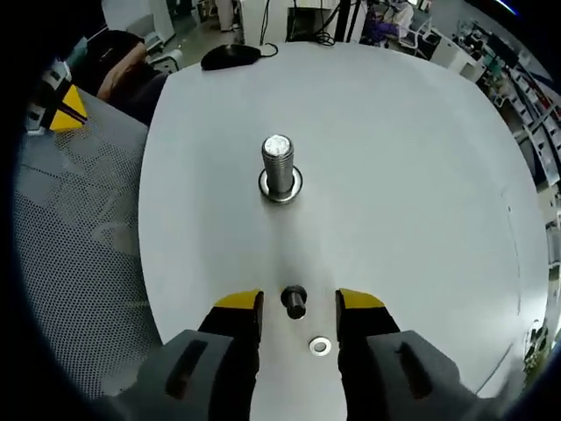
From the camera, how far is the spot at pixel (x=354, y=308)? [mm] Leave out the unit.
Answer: 77
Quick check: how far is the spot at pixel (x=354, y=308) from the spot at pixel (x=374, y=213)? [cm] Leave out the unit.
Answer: 10.7
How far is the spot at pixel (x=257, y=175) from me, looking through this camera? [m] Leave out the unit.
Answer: 0.171
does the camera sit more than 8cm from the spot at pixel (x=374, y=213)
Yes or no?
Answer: yes
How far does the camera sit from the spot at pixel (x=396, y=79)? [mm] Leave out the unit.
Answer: 246
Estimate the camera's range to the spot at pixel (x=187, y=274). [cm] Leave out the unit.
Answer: 14.1
